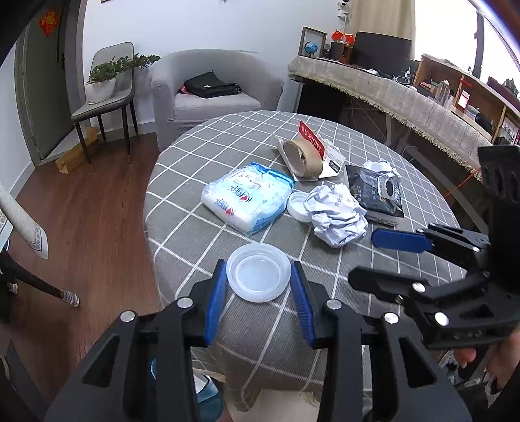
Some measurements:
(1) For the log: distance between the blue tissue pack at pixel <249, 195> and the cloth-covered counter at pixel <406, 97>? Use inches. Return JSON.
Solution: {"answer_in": 38.7}
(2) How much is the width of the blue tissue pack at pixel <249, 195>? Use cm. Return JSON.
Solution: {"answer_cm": 6.3}
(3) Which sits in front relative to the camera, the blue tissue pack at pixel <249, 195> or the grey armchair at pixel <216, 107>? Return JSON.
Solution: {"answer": "blue tissue pack"}
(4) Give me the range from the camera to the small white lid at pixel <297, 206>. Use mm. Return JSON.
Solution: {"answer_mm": 176}
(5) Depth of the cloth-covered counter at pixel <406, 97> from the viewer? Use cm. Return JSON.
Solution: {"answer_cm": 61.0}
